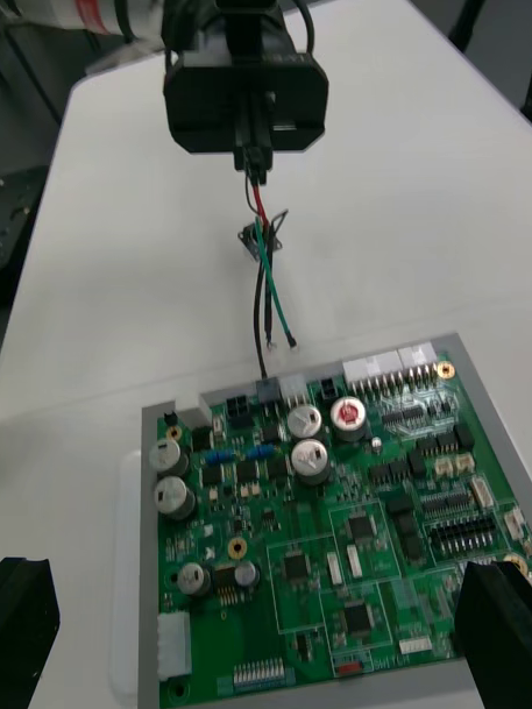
Looking through the camera, point (54,415) is about forty-eight centimetres away.
Along the optical axis, point (56,448) is offset behind point (153,639) by twenty-five centimetres.
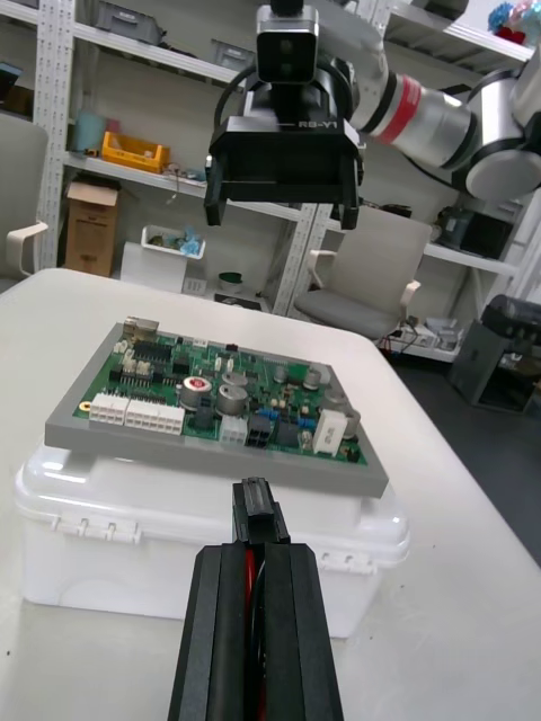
Looking through the camera, point (331,331) is about one hundred five centimetres away.
Along the optical axis, point (157,44) is offset behind point (259,641) by two hundred eleven centimetres.
